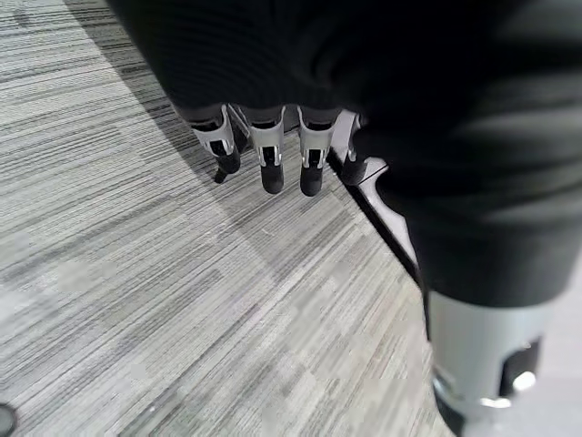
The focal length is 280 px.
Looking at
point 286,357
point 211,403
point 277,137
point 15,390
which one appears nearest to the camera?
point 277,137

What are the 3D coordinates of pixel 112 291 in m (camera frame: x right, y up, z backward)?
(-0.361, -0.108, -0.557)

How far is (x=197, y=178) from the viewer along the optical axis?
73.3 cm

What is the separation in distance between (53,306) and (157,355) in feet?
0.658

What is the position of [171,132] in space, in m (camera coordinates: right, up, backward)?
(-0.324, 0.266, -0.732)

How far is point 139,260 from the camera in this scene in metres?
0.600

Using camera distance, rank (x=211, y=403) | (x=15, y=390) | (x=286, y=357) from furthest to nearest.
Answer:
1. (x=286, y=357)
2. (x=211, y=403)
3. (x=15, y=390)

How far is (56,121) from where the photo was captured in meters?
0.595

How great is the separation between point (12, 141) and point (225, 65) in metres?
0.723

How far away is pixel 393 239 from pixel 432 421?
59.7 cm

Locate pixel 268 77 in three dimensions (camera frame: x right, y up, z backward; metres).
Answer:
(-0.007, 0.038, -0.069)

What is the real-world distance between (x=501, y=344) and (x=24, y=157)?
765mm

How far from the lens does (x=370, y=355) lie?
0.863 m

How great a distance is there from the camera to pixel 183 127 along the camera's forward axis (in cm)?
75.5

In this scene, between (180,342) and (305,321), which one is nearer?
(180,342)

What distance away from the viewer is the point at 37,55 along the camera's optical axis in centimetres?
61.5

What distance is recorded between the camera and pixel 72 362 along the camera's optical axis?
19.41 inches

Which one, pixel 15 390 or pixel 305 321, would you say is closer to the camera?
pixel 15 390

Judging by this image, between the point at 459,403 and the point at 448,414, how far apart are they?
0.034 ft

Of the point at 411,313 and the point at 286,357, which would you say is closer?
the point at 286,357

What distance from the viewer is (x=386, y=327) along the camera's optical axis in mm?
937

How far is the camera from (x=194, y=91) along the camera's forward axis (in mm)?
79

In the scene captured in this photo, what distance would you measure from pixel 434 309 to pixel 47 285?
647mm
